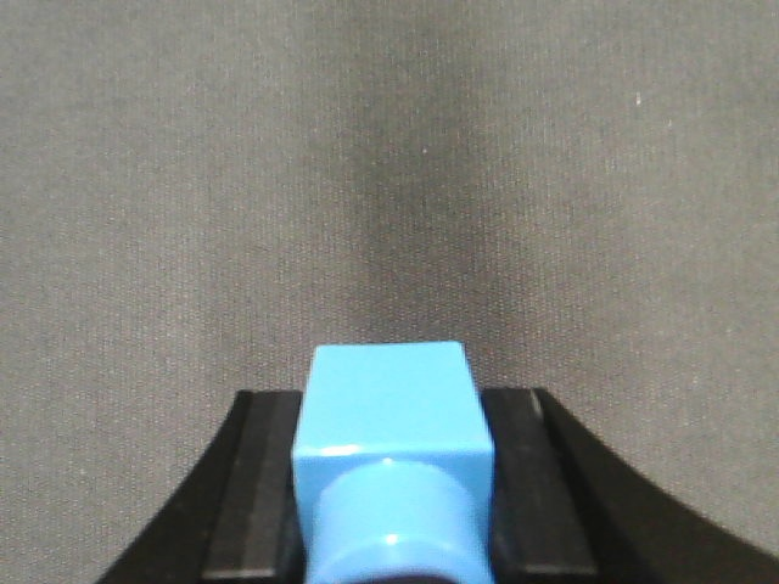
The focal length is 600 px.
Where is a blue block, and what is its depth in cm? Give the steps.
Position in the image: (393, 450)
Edges: (293, 462), (492, 462)
Apparent span = 492 − 293 = 199 px
Physical span ≈ 2.6 cm
Depth = focal length × physical span ÷ apparent span = 600 × 2.6 ÷ 199 = 7.8 cm
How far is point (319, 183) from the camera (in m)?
0.247
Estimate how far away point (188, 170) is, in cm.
25.0
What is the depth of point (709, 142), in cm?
24.5
